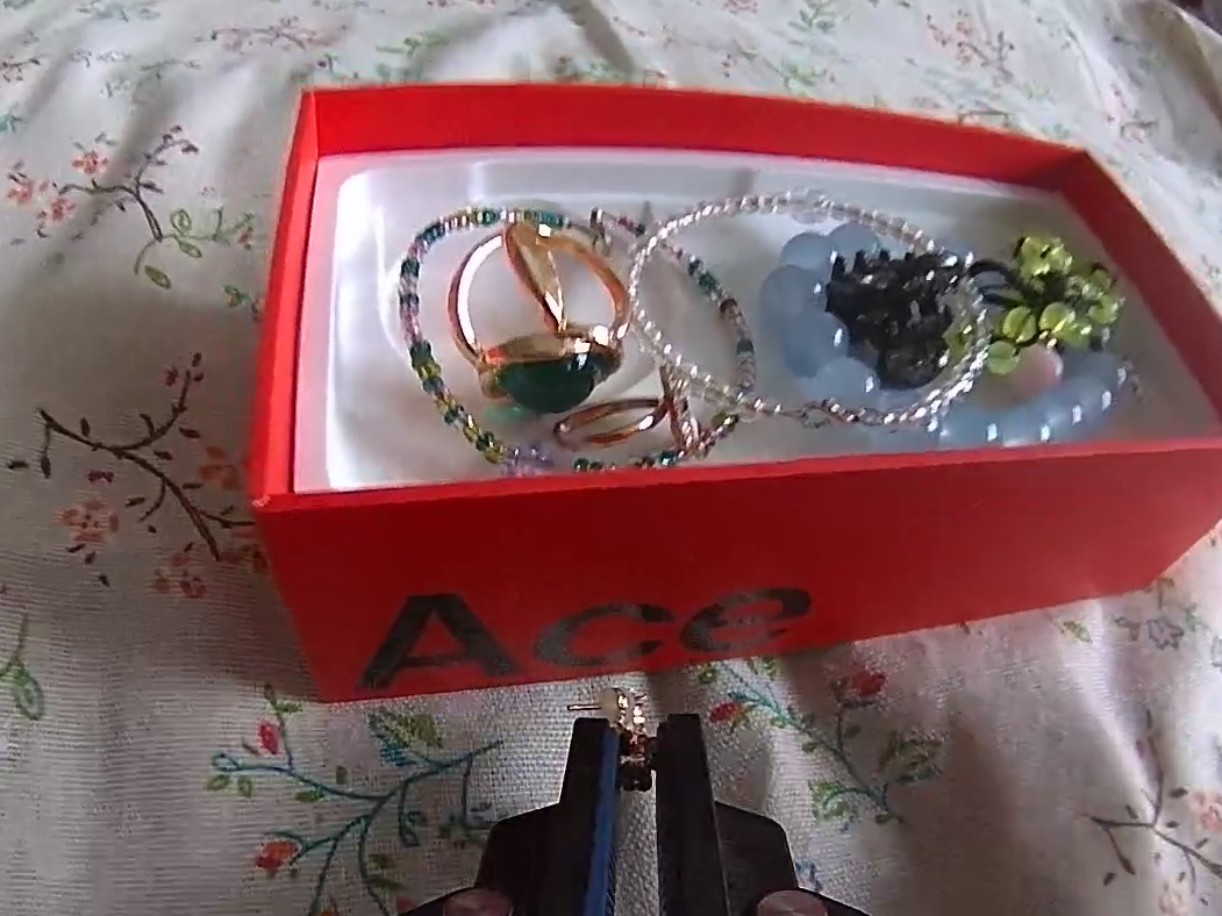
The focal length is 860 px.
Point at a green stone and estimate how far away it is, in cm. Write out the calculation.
Position in the image: (559, 384)
Opposite edges: (500, 393), (605, 378)
Size in pixels = √((605 - 500)² + (393 - 378)²) = 106 px
Real size ≈ 1.6 cm
Depth = focal length × real size / size in pixels = 860 × 1.6 / 106 = 13.0 cm
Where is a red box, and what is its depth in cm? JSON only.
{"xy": [411, 588], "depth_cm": 10.6}
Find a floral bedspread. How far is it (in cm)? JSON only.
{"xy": [29, 761], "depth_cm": 10.6}
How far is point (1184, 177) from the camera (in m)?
0.351
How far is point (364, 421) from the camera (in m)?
0.116
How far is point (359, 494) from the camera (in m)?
0.091
